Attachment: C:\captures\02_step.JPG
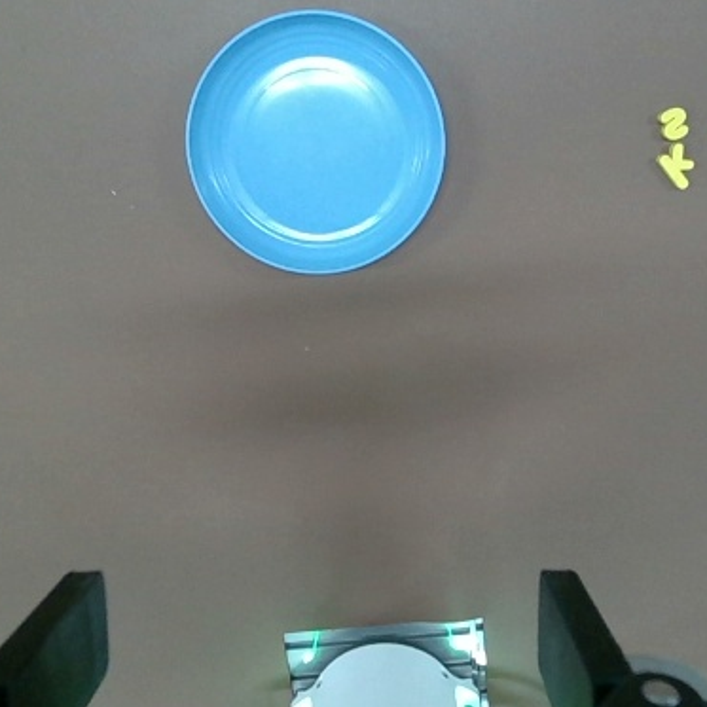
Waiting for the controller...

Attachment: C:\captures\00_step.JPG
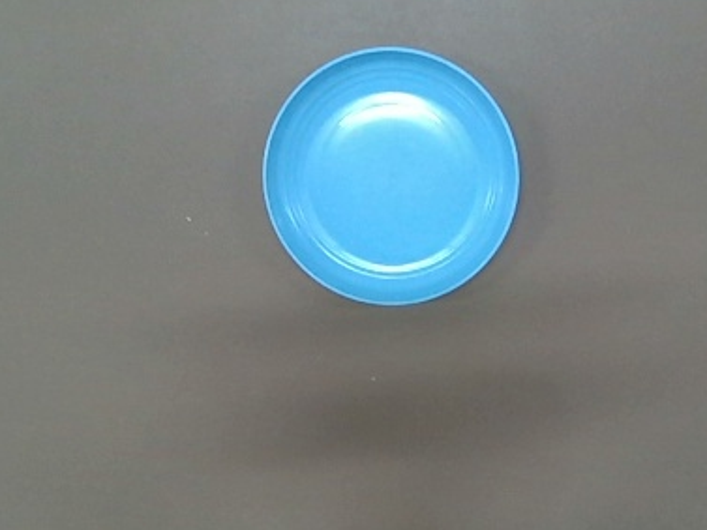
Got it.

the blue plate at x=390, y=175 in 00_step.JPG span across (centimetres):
20.0
